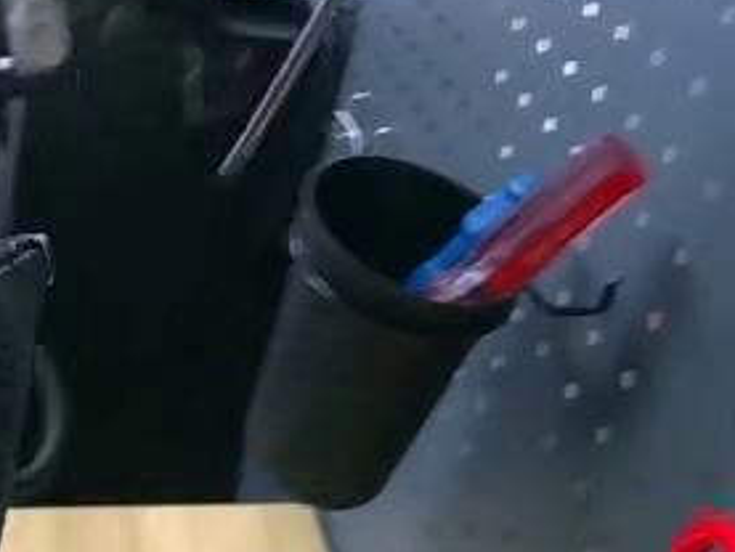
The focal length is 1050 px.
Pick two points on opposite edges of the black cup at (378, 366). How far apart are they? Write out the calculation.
True span ≈ 13.4 cm
Edges: (344, 508), (427, 171)
Span in the image = sqrt((427 - 344)^2 + (508 - 171)^2) = 347 px
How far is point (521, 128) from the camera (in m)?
0.423
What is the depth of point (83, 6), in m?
0.221
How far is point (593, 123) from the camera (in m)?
0.372
